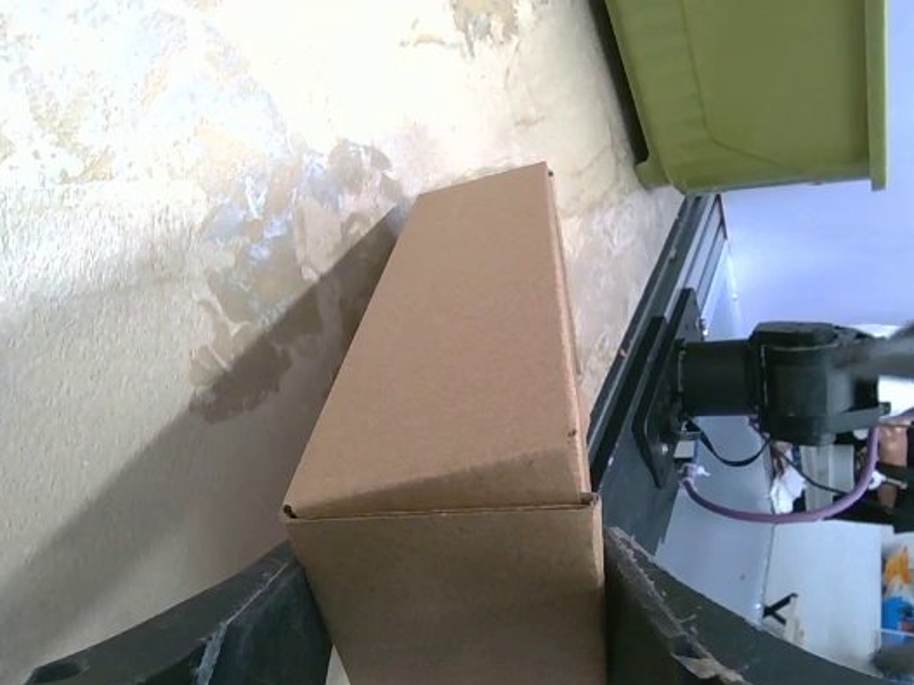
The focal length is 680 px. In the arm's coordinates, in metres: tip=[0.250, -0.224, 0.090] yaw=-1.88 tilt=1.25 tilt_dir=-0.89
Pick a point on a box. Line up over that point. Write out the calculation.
Box: at (444, 512)
Going straight down, the gripper lands at: (222, 518)
Gap right in the image: about -0.037 m (measured in the arm's xy plane; from this camera angle, the point appears right of the landing spot)
Gap up in the image: about 0.007 m
Image right, in the arm's axes = (cos(yaw), sin(yaw)) = (cos(-1.88), sin(-1.88)) = (-0.304, -0.953)
Image up, in the arm's axes = (-sin(yaw), cos(yaw)) = (0.953, -0.304)
Move = gap right * image right + gap up * image up = -0.037 * (-0.304, -0.953) + 0.007 * (0.953, -0.304) = (0.018, 0.033) m
New position = tip + move = (0.250, -0.224) + (0.018, 0.033) = (0.268, -0.191) m
Distance to move = sqrt(0.018^2 + 0.033^2) = 0.038 m
Already lined up (within 0.02 m)? 0.038 >= 0.02, so no
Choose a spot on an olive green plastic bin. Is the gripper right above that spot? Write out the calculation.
Olive green plastic bin: at (753, 91)
Going straight down, the gripper lands at: (222, 518)
Gap right in the image: about 0.308 m
Gap up in the image: about 0.256 m
Image right, in the arm's axes = (cos(yaw), sin(yaw)) = (cos(-1.88), sin(-1.88)) = (-0.304, -0.953)
Image up, in the arm's axes = (-sin(yaw), cos(yaw)) = (0.953, -0.304)
Move = gap right * image right + gap up * image up = 0.308 * (-0.304, -0.953) + 0.256 * (0.953, -0.304) = (0.150, -0.371) m
New position = tip + move = (0.250, -0.224) + (0.150, -0.371) = (0.400, -0.595) m
Distance to move = sqrt(0.150^2 + (-0.371)^2) = 0.400 m
Lined up (within 0.02 m)? 0.400 >= 0.02, so no
